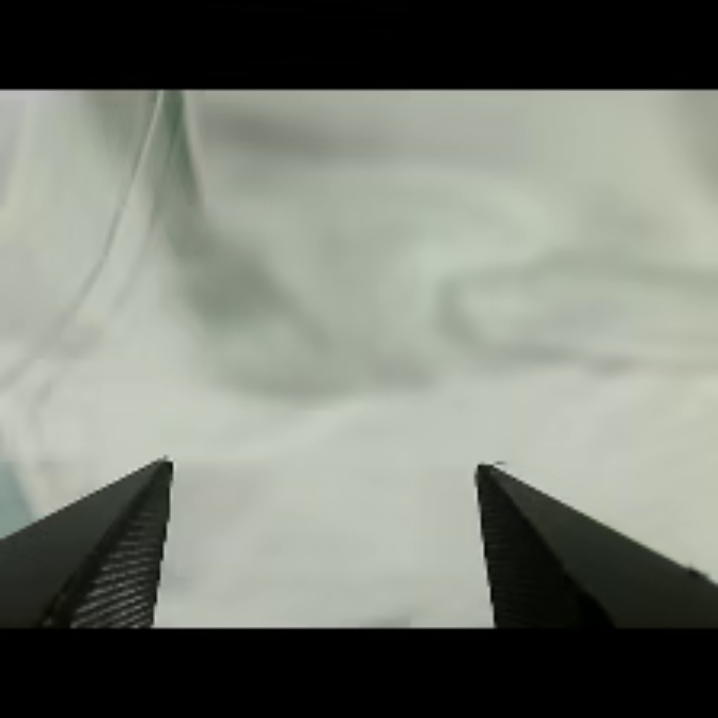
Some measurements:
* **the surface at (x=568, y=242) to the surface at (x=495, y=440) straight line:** 0.072m.
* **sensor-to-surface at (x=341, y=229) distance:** 0.191m.
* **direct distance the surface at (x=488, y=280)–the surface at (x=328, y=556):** 0.115m.
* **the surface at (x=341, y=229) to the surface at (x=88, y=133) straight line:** 0.062m.
